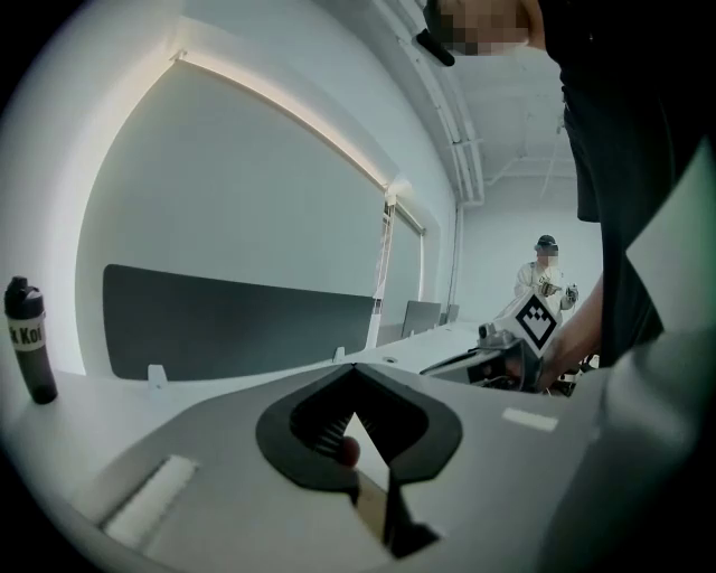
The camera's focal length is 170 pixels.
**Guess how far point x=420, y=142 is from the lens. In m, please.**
Approximately 1.2 meters

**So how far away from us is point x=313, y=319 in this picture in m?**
Approximately 0.5 meters

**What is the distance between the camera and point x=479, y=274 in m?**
Approximately 2.3 meters

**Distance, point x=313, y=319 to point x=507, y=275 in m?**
Approximately 2.8 meters

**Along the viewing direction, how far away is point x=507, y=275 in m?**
Approximately 2.0 meters

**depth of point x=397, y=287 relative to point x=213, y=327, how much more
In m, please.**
Approximately 1.0 meters

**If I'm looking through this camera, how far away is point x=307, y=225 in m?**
Approximately 0.6 meters

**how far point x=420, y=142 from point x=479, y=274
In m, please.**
Approximately 2.0 meters

